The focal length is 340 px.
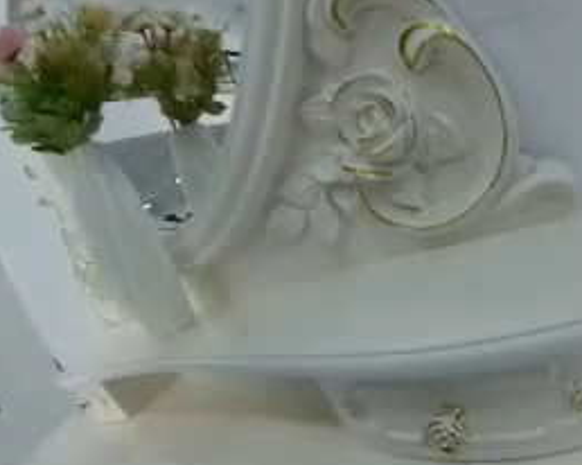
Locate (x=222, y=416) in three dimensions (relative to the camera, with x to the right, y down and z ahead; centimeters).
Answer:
(-8.2, 19.0, 33.8)

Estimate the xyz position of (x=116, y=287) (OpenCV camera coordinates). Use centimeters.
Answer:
(-17.9, 4.9, 34.6)

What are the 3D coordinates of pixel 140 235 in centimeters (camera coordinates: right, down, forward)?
(-15.2, 0.0, 35.6)

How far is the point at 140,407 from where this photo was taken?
45.2 cm

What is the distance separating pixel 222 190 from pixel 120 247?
11.7 centimetres

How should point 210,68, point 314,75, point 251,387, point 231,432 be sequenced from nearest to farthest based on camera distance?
point 314,75 → point 231,432 → point 251,387 → point 210,68

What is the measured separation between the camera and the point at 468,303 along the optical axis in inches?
5.91

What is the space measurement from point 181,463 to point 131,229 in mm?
236

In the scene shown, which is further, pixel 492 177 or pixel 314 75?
pixel 314 75

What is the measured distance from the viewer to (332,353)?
0.528 ft

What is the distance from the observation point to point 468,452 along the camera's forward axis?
15.4 cm

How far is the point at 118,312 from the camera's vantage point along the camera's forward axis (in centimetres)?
55.3

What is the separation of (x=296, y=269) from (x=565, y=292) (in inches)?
9.68

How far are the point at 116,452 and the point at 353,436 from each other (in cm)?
34.4

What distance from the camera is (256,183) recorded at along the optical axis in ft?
0.999

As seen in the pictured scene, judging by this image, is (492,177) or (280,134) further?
(280,134)

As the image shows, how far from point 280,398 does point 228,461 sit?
0.078 metres

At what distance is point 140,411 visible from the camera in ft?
1.467

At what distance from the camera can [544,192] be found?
188mm

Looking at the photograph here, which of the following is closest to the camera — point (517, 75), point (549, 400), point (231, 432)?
point (549, 400)

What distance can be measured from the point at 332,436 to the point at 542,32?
1.080 ft

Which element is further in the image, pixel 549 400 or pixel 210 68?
pixel 210 68

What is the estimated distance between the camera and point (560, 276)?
0.132m
